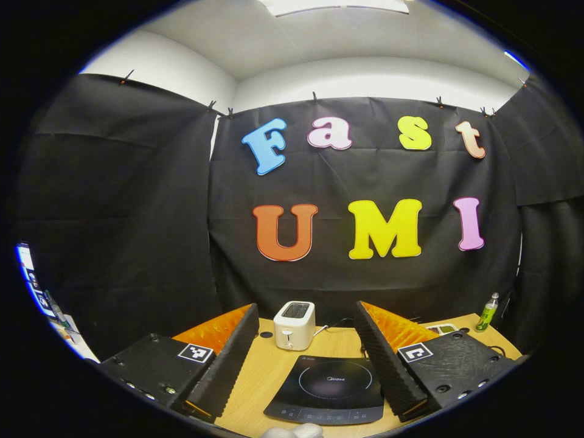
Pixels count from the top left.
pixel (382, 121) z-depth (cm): 81.5
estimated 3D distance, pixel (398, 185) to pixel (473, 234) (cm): 48.6
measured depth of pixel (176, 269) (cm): 73.3
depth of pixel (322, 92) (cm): 92.7
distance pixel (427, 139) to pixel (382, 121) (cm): 26.6
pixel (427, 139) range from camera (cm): 74.6
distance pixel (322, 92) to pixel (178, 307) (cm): 149.9
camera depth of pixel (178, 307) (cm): 68.9
